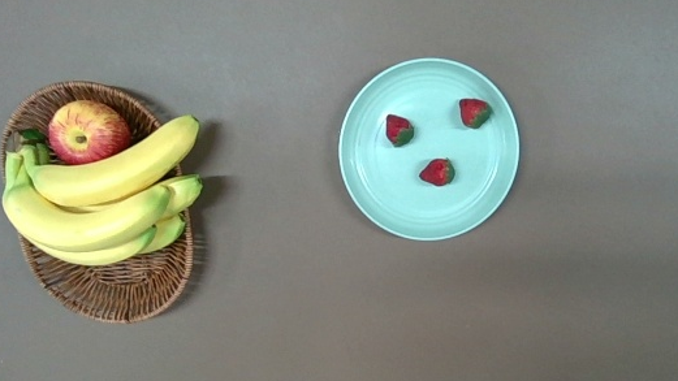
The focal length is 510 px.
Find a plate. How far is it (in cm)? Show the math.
Position in the image: (381, 191)
Edge pixels: (339, 149), (519, 149)
Span in pixels = 519 - 339 = 180 px
Actual span ≈ 20.0 cm
Depth = focal length · actual span / span in pixels = 510 · 20.0 / 180 = 56.7 cm
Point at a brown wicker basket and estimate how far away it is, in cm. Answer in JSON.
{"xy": [111, 289], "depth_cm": 62.1}
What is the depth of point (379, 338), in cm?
64.3
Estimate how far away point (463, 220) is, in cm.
58.5
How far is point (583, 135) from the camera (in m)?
0.574
